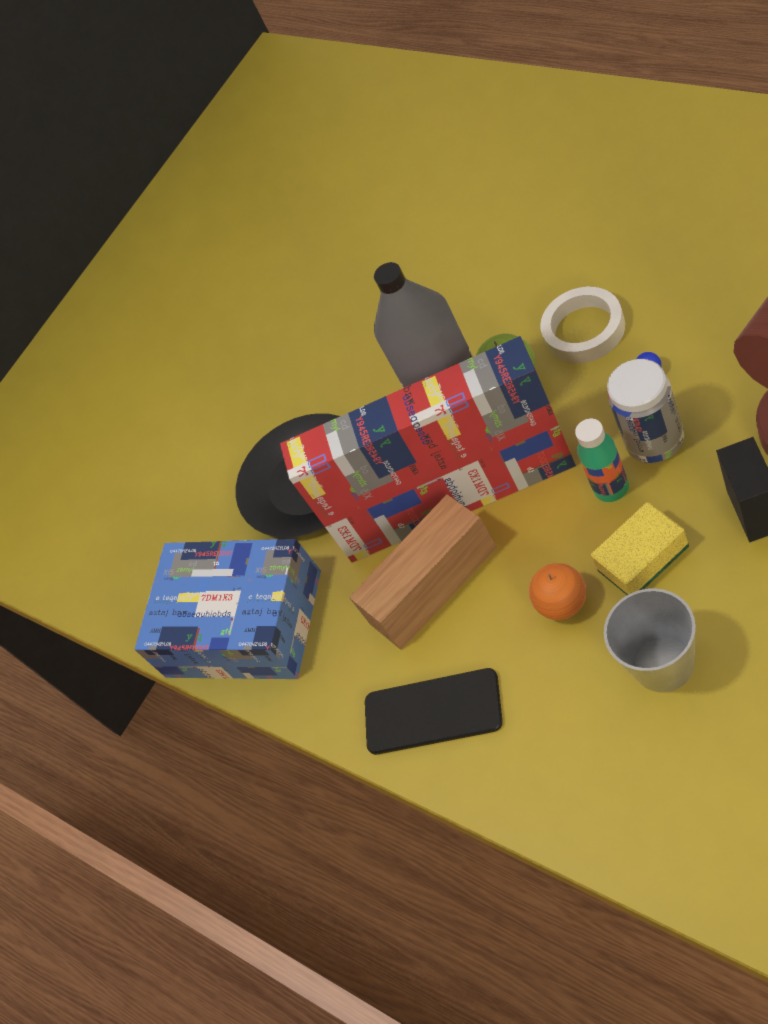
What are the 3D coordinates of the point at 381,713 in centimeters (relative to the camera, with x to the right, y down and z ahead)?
(-0.3, 22.4, 148.8)

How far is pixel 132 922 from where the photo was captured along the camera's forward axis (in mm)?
2274

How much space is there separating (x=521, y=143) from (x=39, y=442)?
0.810 metres

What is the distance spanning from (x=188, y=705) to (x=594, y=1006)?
0.921 metres

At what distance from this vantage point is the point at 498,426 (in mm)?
1487

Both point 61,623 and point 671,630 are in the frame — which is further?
point 61,623

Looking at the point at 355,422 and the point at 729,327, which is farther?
the point at 729,327

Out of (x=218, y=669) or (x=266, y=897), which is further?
(x=266, y=897)

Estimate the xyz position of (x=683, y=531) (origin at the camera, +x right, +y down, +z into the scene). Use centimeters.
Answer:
(32.3, 2.1, 144.5)

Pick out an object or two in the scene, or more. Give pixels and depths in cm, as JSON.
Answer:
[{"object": "box", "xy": [429, 450], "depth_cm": 149.0}, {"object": "phone", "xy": [433, 711], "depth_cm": 146.6}]

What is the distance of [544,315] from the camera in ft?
5.533

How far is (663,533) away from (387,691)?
351 mm

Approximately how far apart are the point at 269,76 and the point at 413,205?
0.453m

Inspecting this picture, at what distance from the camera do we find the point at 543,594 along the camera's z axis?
56.81 inches

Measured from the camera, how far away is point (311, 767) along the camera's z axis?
7.581ft

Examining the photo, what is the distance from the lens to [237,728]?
2.404m

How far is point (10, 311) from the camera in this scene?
1998mm

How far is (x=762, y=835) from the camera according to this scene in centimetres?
128.4
